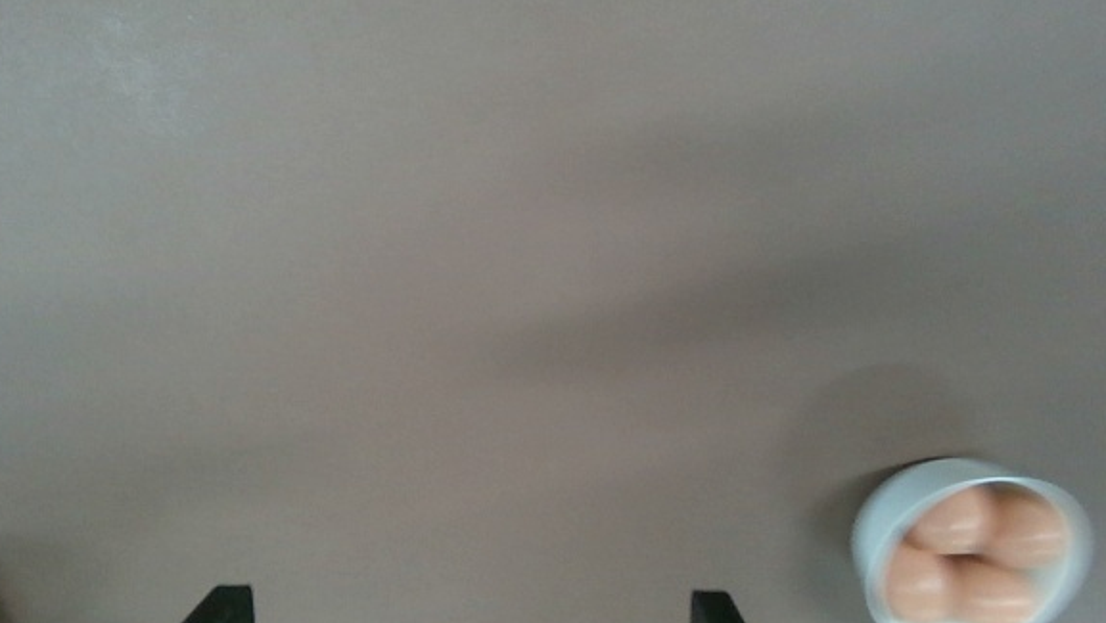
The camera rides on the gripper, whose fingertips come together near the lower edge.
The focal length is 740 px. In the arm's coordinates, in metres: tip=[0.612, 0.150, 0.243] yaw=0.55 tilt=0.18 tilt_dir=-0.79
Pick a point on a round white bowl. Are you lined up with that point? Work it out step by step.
Round white bowl: pixel (970, 556)
Where the gripper would land: (483, 316)
Offset right in the picture: about 0.278 m
Offset up in the picture: about -0.145 m
Picture right, in the arm's axes = (cos(yaw), sin(yaw)) = (cos(0.55), sin(0.55)) = (0.853, 0.523)
Picture up, in the arm's axes = (-sin(yaw), cos(yaw)) = (-0.523, 0.853)
Move = offset right * picture right + offset up * picture up = 0.278 * (0.853, 0.523) + (-0.145) * (-0.523, 0.853) = (0.313, 0.022) m
New position = tip + move = (0.612, 0.150) + (0.313, 0.022) = (0.925, 0.172) m
Distance to move = sqrt(0.313^2 + 0.022^2) = 0.314 m
Lined up (within 0.02 m)? 0.314 >= 0.02, so no
